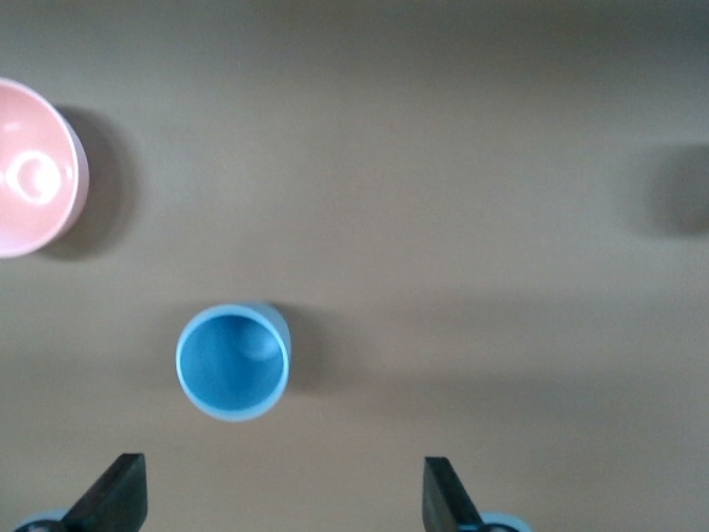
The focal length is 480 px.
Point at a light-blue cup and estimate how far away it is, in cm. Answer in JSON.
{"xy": [234, 346], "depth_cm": 42.2}
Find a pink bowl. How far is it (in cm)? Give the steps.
Location: (5, 159)
Edge pixels: (6, 80), (6, 256)
Apparent span = 256 - 80 = 176 px
Real span: about 13.4 cm
Depth = focal length * real span / apparent span = 480 * 13.4 / 176 = 36.5 cm
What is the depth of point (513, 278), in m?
0.413
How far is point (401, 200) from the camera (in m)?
0.407
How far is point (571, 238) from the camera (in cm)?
40.7
